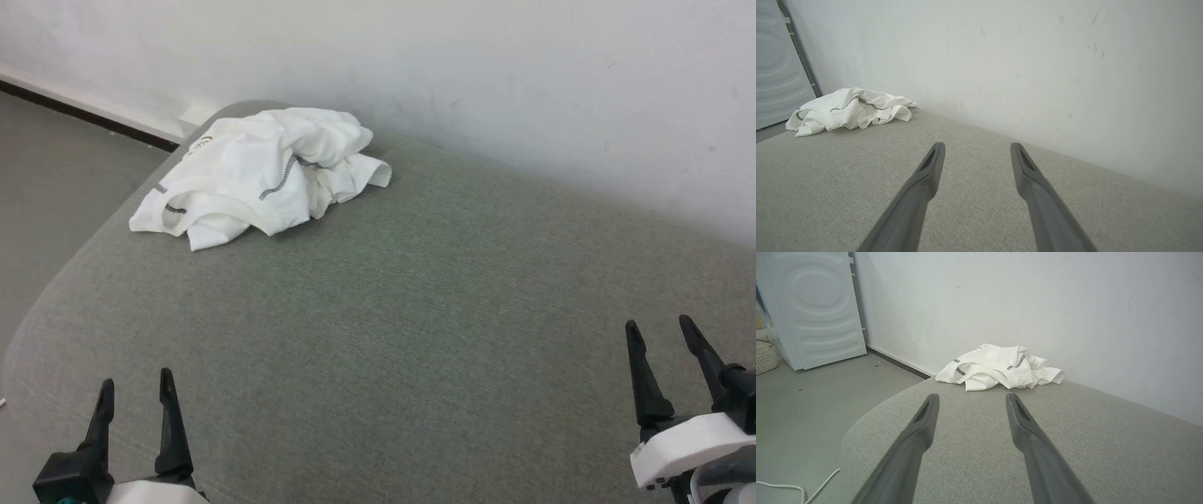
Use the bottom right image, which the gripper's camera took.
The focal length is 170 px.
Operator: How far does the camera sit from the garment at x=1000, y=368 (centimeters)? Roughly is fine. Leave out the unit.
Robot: 39
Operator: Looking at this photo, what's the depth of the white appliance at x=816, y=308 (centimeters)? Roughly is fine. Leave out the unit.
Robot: 104
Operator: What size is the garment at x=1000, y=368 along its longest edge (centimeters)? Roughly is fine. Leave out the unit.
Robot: 29
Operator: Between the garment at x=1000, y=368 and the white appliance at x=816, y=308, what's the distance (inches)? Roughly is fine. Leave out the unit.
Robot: 52
